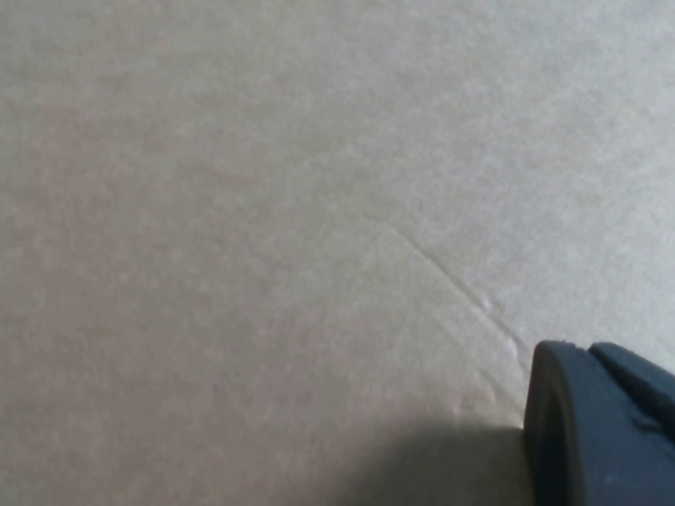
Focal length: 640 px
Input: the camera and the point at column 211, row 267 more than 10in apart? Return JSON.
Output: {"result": false}
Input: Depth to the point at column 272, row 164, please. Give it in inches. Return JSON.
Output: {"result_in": 5.5}
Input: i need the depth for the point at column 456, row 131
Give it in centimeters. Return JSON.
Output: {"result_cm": 15.4}
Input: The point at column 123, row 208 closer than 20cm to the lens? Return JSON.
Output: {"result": true}
